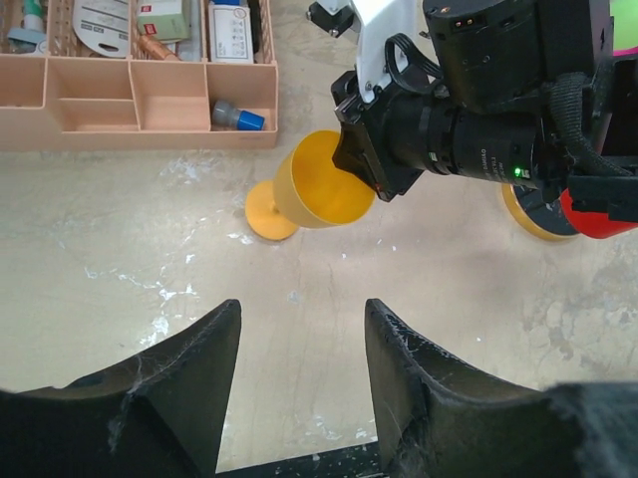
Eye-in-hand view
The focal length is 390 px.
Give the depth of the point at column 609, row 113 relative to the camera.
A) 19.1 cm
B) 41.9 cm
C) 28.3 cm
A
Depth estimate for the point at column 108, row 189, please.
A) 185.9 cm
B) 46.8 cm
C) 74.1 cm
D) 117.4 cm
B
What's the depth of the point at column 383, row 311 in this frame?
A) 8.9 cm
B) 18.4 cm
C) 12.8 cm
C
Calculate the distance from the point at column 108, row 189 to the point at column 383, row 311.
A) 45.0 cm
B) 14.7 cm
C) 25.7 cm
A
in the picture how much farther away the point at column 618, row 240 is than the point at column 455, row 65
A) 15.1 cm
B) 42.8 cm
C) 25.4 cm
D) 9.0 cm
B
So how far away from us is the point at column 365, row 250 in this picture?
A) 113.0 cm
B) 51.6 cm
B
